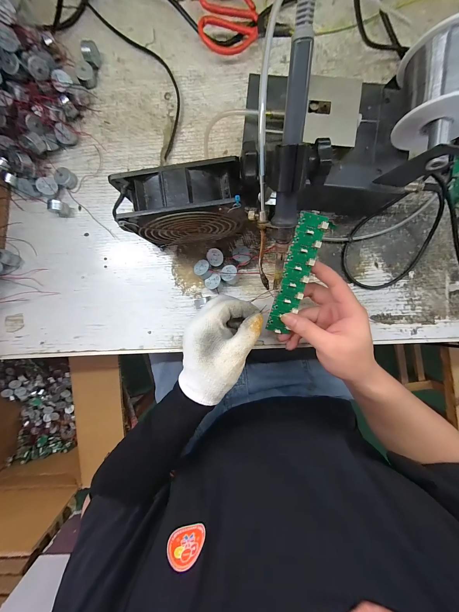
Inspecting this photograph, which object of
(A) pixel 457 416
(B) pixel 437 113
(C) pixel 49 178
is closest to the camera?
(B) pixel 437 113

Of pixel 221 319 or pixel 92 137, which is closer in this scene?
pixel 221 319

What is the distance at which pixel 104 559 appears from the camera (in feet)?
0.727

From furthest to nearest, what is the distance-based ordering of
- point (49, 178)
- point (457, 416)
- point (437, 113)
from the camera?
1. point (457, 416)
2. point (49, 178)
3. point (437, 113)

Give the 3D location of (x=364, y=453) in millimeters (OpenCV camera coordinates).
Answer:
(209, 227, 345)

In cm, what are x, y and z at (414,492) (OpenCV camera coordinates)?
(20.8, 20.9, 25.1)

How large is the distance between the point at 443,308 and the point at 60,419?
0.900 metres

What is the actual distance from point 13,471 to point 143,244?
72.8cm

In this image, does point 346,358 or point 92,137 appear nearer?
point 346,358

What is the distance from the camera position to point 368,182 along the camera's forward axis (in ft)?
0.807

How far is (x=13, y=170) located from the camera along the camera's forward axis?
296mm

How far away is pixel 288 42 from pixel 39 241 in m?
0.444

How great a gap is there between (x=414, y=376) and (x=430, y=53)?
1.025 meters

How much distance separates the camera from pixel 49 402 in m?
0.603

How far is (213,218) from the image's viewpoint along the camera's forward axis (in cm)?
22.6

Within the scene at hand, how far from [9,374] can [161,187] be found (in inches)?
26.34

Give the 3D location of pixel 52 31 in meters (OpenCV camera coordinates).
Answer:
(-0.232, -0.359, 0.292)

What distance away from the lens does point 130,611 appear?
0.590 ft

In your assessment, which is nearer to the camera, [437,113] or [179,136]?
[437,113]

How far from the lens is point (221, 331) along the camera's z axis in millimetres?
247

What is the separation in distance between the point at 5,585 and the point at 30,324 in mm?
1216

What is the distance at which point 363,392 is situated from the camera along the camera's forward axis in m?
0.263

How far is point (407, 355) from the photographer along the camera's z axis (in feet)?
2.884
